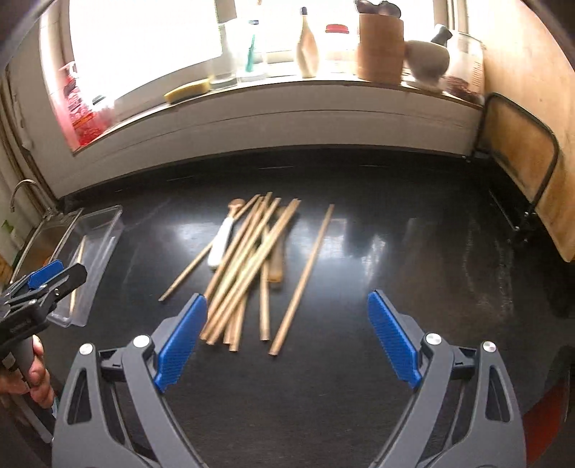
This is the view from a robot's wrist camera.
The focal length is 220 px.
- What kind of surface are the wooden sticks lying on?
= A glossy black countertop or table
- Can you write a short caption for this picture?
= Long wooden sticks and a few utensils lie scattered on a glossy dark surface in front of a gripper.
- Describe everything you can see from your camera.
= In the middle of a shiny black surface there is a loose pile of long, light wooden sticks, with a white-handled item among them and one stick lying apart to the right. A clear plastic tray is at the left, and bottles and other containers stand on a ledge by bright windows at the back. My two blue-padded fingers reach in from the bottom, and a person's hand holds another blue-tipped gripper at the left edge.
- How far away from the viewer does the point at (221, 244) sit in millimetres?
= 306
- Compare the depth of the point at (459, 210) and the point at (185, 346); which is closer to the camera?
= point at (185, 346)
